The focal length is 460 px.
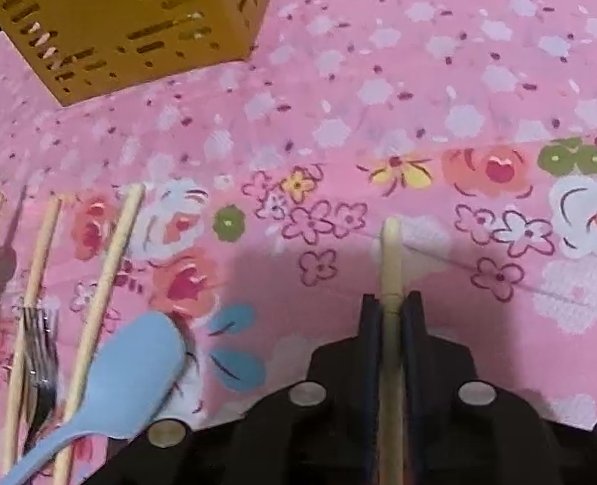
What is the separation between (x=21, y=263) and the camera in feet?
0.701

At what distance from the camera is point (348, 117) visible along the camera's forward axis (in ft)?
0.591

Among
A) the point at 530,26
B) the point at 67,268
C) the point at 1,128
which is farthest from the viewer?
the point at 1,128

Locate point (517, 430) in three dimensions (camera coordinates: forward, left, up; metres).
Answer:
(0.062, -0.033, -0.031)

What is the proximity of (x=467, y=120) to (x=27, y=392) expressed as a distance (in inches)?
8.70

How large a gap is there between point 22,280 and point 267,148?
0.482 ft

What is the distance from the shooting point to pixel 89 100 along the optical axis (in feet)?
0.875

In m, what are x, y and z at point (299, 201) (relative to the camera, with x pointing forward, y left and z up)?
(0.169, 0.000, 0.015)

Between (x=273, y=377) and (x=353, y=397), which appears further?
(x=273, y=377)

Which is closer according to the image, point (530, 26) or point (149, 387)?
point (149, 387)

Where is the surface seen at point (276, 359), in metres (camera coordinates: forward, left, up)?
(0.144, 0.008, -0.037)

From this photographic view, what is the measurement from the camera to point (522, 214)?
0.445 feet

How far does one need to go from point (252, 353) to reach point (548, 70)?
0.524 feet

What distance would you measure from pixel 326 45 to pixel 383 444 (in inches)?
7.00

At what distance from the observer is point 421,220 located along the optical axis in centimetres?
14.8

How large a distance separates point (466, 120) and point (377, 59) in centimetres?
5.6

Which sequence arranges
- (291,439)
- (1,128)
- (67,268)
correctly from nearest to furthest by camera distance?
1. (291,439)
2. (67,268)
3. (1,128)

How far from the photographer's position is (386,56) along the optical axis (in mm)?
191

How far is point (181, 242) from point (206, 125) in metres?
0.061

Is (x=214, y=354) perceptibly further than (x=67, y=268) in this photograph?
No

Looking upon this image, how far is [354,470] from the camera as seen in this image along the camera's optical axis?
0.065 meters

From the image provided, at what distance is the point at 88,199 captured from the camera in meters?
0.213

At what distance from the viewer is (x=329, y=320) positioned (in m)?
0.144
